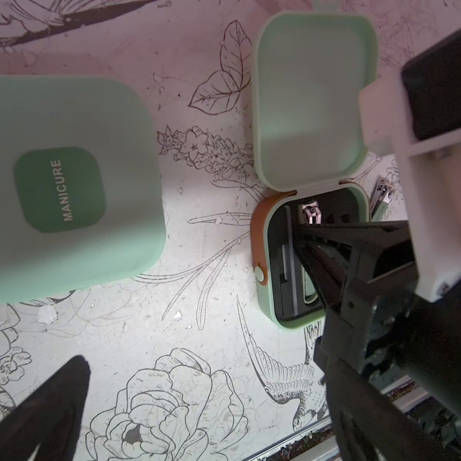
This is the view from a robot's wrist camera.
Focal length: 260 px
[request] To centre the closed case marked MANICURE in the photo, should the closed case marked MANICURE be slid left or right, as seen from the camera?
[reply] Right
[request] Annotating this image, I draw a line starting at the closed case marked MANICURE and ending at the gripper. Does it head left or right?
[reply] Right
